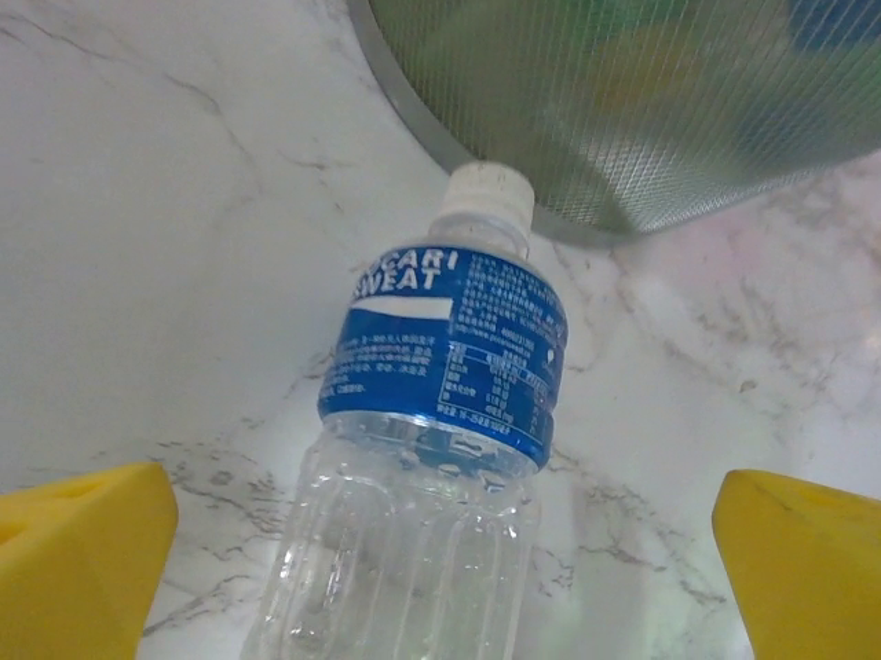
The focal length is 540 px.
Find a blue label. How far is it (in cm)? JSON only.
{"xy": [454, 333], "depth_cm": 12.8}
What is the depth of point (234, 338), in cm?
16.0
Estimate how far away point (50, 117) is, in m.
0.151
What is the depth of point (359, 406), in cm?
12.8
